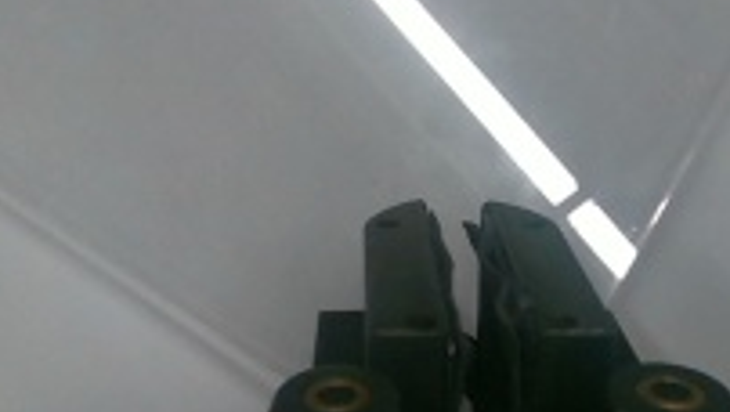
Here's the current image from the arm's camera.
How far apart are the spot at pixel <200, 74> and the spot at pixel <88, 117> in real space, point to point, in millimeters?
Looks like 20 millimeters.
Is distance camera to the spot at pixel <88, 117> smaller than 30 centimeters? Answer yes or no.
yes
